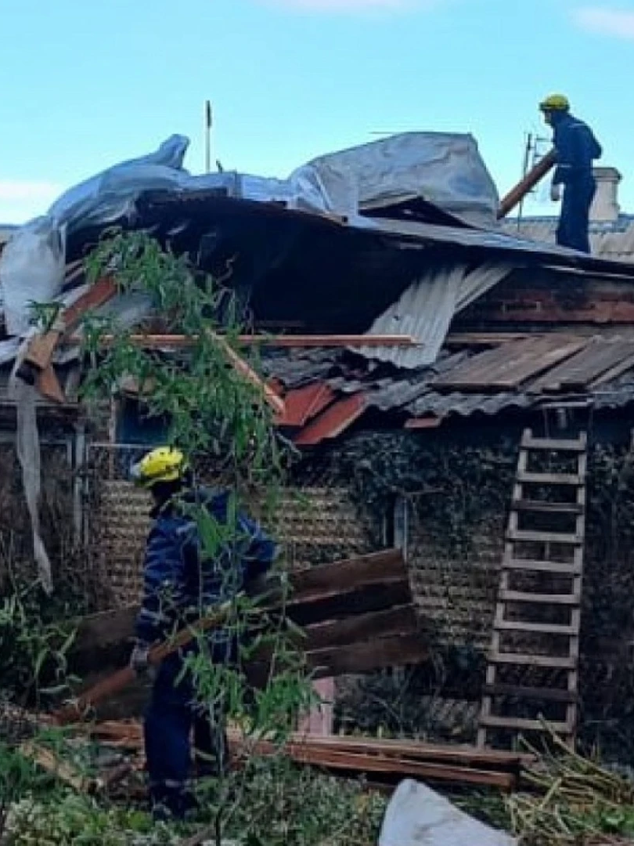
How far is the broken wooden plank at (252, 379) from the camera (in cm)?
569.1
